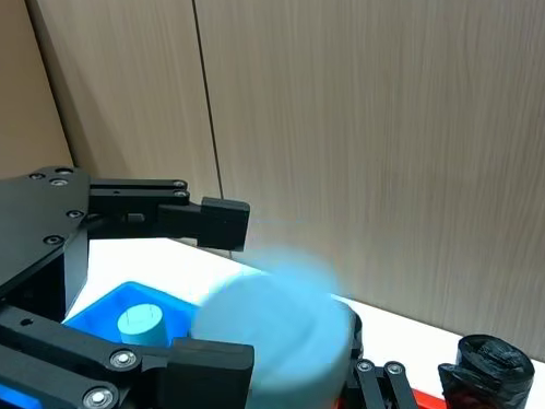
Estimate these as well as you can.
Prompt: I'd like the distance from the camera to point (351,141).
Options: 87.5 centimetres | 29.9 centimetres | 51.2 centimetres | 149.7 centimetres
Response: 51.2 centimetres

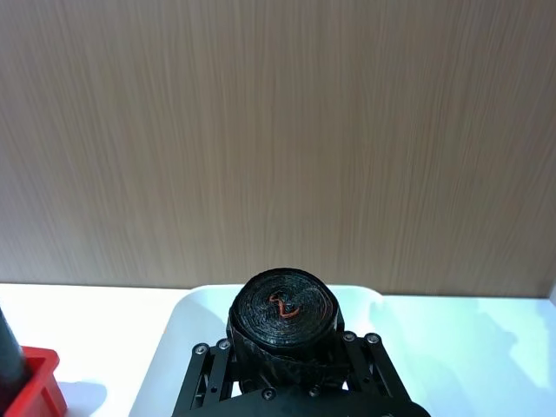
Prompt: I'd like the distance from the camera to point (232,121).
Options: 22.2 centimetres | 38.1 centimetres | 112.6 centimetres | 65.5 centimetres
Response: 38.1 centimetres

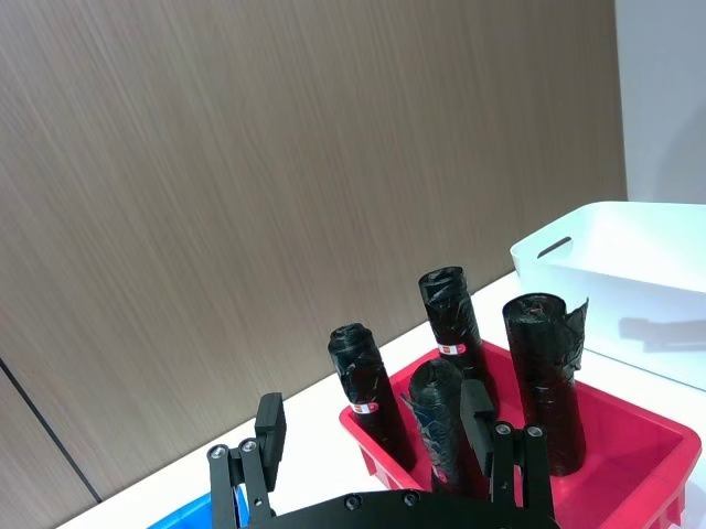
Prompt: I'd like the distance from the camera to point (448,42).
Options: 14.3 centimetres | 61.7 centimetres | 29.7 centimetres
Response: 61.7 centimetres

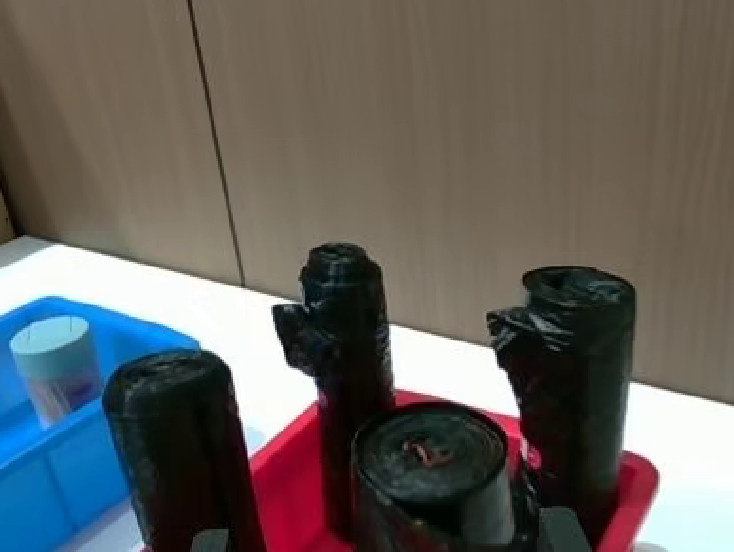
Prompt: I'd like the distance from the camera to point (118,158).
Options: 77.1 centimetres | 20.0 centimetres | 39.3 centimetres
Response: 77.1 centimetres

